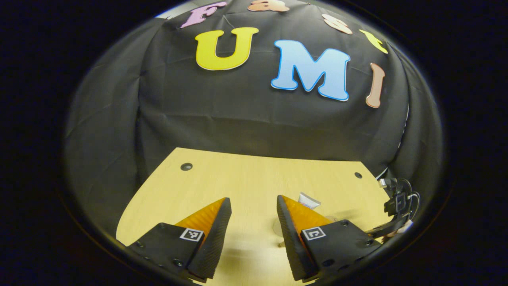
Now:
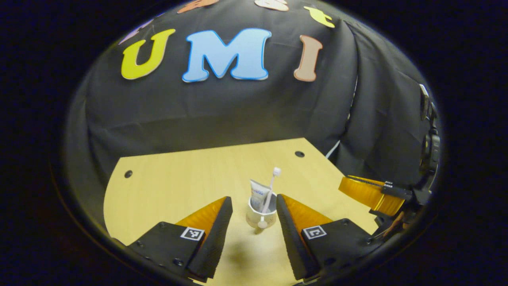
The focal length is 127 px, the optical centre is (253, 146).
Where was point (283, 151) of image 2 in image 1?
[345, 172]
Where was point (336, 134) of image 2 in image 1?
[387, 161]
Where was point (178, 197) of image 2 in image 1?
[243, 200]
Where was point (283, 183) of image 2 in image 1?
[344, 201]
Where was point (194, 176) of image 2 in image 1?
[263, 182]
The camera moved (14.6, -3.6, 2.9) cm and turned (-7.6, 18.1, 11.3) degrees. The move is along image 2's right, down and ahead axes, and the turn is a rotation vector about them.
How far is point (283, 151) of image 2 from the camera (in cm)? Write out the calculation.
Match in image 1: (345, 172)
Lens distortion: too large to triangulate
Depth ~ 63.2 cm
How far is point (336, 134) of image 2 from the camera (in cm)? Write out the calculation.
Match in image 1: (387, 161)
Lens distortion: too large to triangulate
Depth ~ 65.7 cm
